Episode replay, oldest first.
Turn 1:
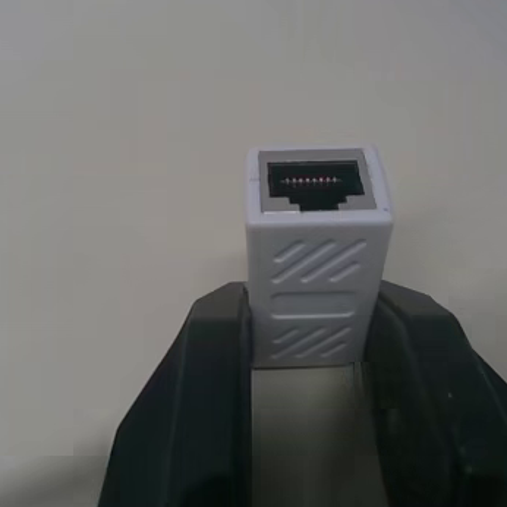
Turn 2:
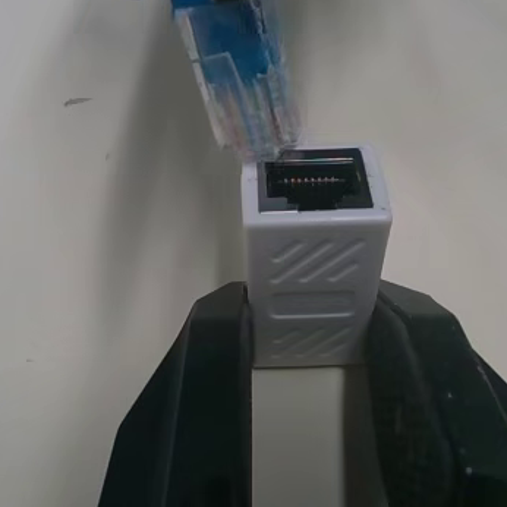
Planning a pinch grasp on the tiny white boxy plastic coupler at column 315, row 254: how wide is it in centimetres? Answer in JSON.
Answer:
{"result_cm": 1.9}
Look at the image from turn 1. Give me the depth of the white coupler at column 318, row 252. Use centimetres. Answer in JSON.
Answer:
{"result_cm": 8.0}
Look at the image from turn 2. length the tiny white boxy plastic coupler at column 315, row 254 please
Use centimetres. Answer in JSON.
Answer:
{"result_cm": 3.5}
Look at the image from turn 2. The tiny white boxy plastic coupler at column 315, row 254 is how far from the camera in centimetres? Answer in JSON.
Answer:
{"result_cm": 8.1}
